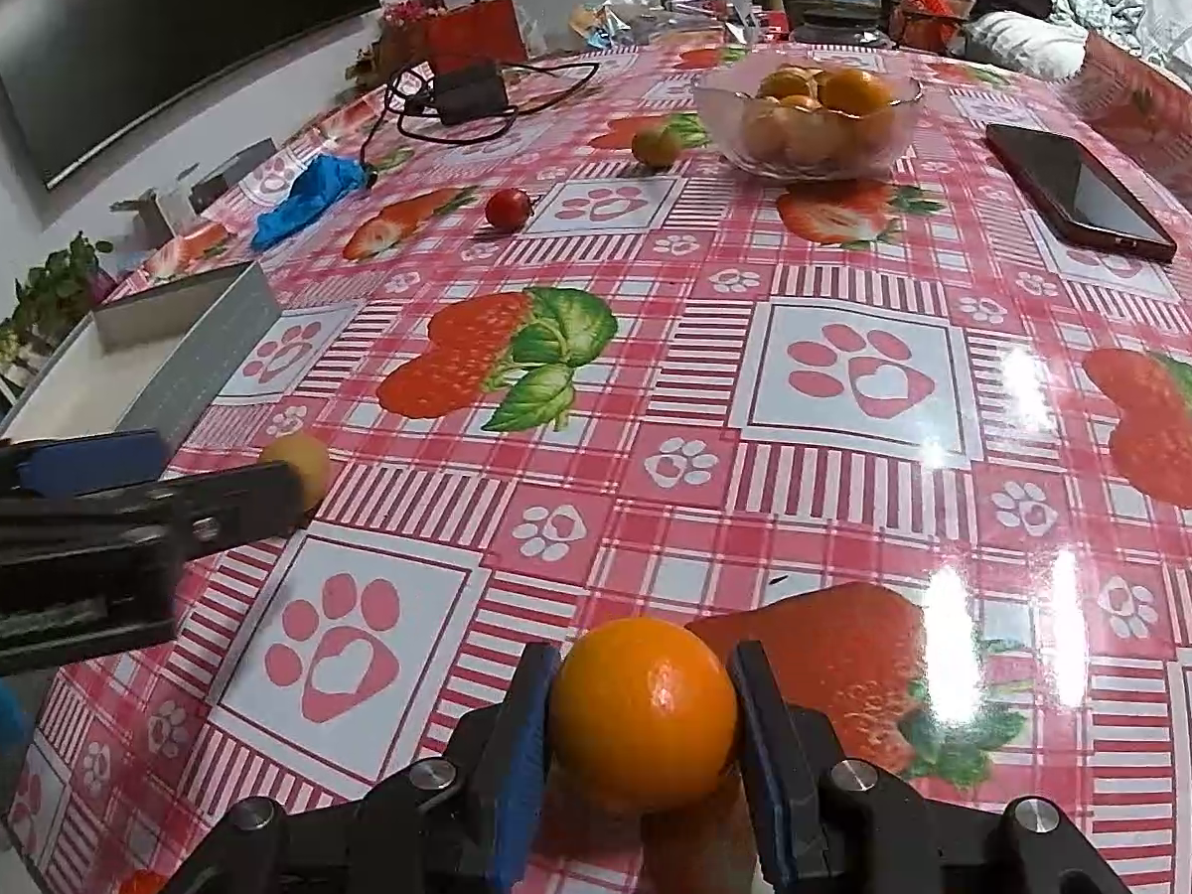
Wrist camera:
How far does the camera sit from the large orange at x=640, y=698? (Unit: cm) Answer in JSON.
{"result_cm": 9.3}
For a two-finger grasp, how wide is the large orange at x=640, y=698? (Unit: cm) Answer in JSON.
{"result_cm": 3.1}
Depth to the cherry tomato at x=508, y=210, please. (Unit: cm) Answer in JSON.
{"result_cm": 26.9}
